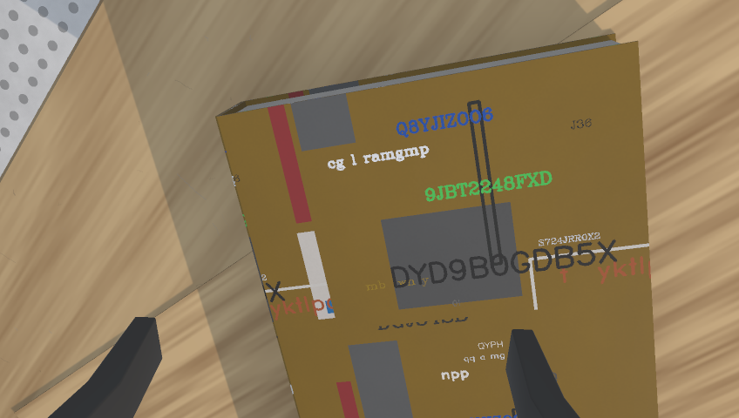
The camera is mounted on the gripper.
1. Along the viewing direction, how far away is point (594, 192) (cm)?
20.8 cm.
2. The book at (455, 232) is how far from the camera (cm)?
22.0 cm.
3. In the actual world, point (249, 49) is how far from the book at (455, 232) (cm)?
10.5 cm.
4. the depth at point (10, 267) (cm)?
28.7 cm.
